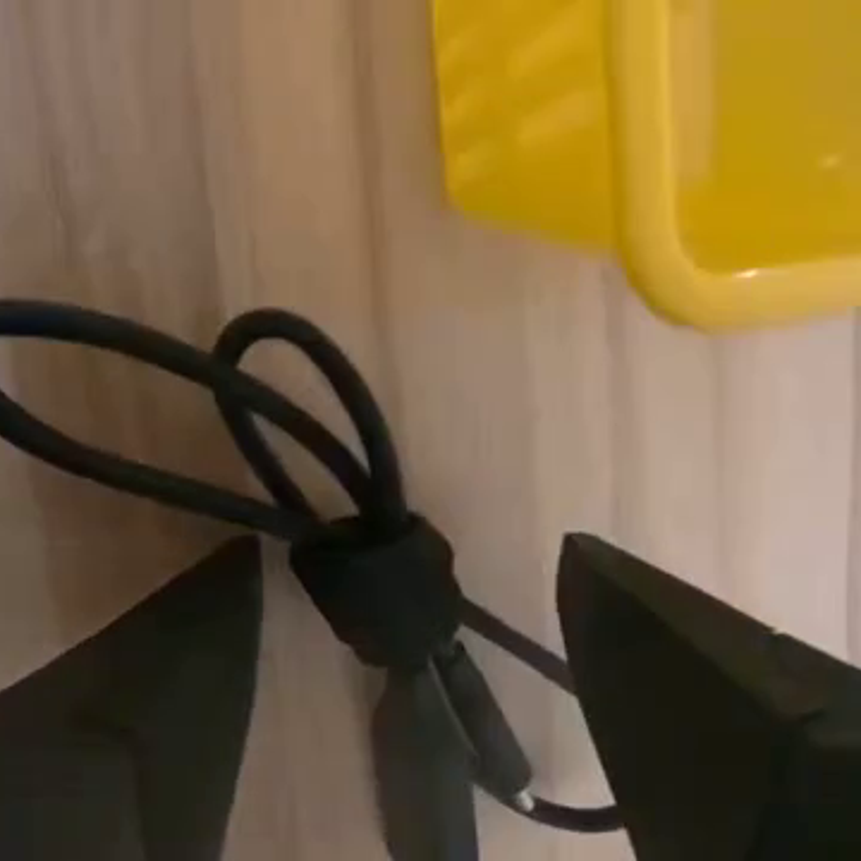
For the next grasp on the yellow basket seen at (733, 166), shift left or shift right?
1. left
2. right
2.

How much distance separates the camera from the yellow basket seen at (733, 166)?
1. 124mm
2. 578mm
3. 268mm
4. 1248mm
1.

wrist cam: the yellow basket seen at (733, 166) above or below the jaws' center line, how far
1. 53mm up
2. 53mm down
1.

